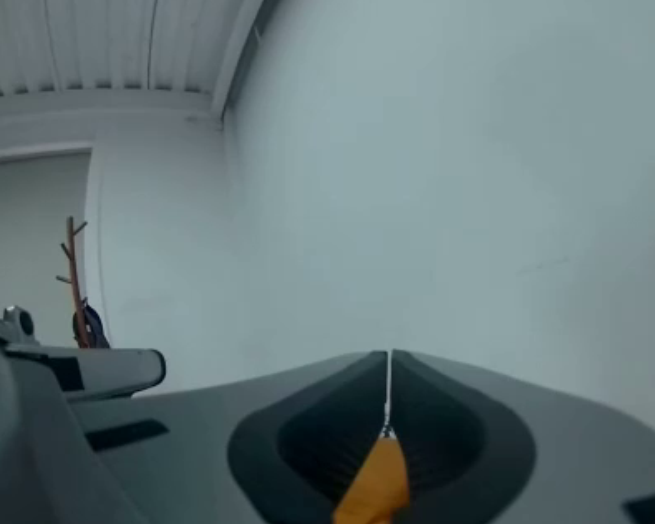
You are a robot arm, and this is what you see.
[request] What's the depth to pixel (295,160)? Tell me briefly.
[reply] It's about 39.7 inches away.
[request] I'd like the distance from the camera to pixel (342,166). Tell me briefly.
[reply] The depth is 29.6 inches.
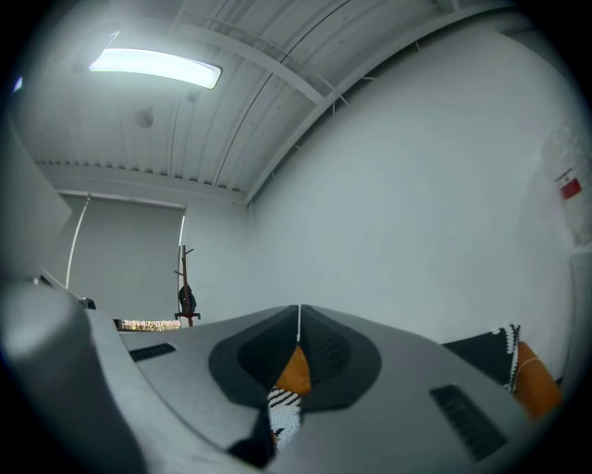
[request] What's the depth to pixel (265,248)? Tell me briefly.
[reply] It's about 73.7 inches away.
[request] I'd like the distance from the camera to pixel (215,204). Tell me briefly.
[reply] The depth is 82.1 inches.
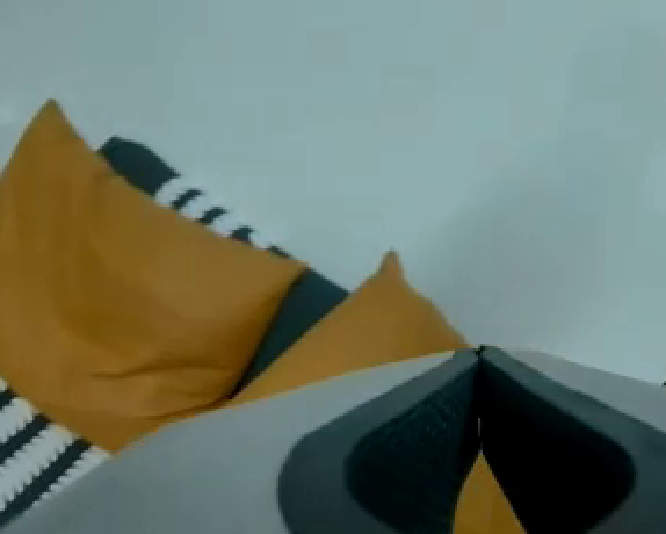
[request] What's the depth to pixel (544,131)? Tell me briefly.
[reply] It's about 16.7 inches away.
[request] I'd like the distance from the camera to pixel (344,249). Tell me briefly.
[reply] The depth is 22.8 inches.
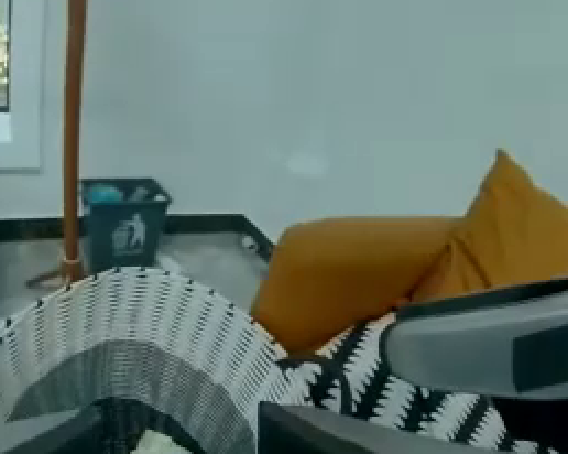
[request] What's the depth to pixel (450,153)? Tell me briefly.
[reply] It's about 35.4 inches away.
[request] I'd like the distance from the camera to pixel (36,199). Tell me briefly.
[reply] The depth is 36.3 inches.
